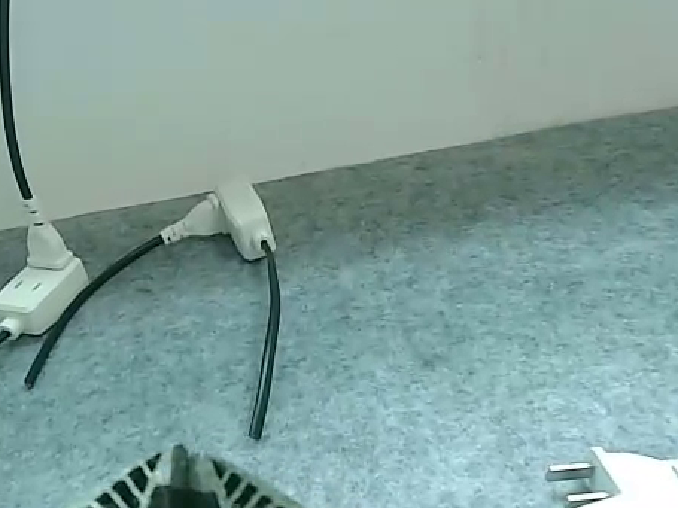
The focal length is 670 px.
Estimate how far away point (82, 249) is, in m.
0.408
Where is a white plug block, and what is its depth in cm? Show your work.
Pixel: (33, 300)
Opposite edges: (6, 328), (75, 258)
Size in pixels = sqrt((75 - 6)^2 + (328 - 258)^2) = 98 px
Real size ≈ 5.2 cm
Distance from the camera = focal length * real size / size in pixels = 670 * 5.2 / 98 = 35.6 cm
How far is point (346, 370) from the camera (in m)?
0.293
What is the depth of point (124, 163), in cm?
43.0
